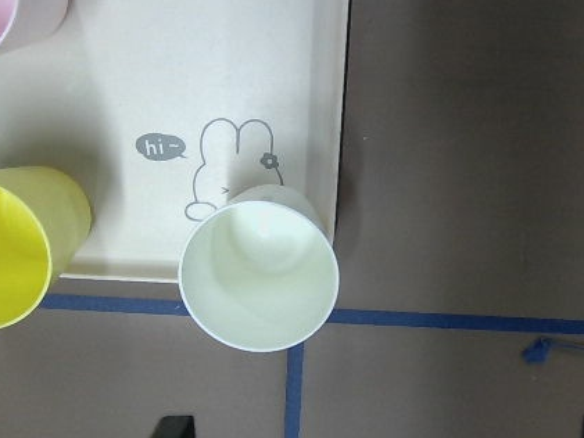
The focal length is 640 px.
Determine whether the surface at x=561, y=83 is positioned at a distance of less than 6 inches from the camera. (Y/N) N
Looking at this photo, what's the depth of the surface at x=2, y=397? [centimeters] In camera coordinates, the surface at x=2, y=397 has a depth of 43.5 centimeters.
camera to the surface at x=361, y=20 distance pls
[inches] The camera is separated from the surface at x=361, y=20 by 14.0 inches.
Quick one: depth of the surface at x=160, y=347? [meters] From the viewpoint of this photo, the surface at x=160, y=347 is 0.420 meters away.
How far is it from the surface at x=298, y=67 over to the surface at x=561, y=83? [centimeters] The straight-line distance between the surface at x=298, y=67 and the surface at x=561, y=83 is 15.2 centimeters.
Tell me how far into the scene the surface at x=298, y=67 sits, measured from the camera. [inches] The estimated depth of the surface at x=298, y=67 from the camera is 14.3 inches.
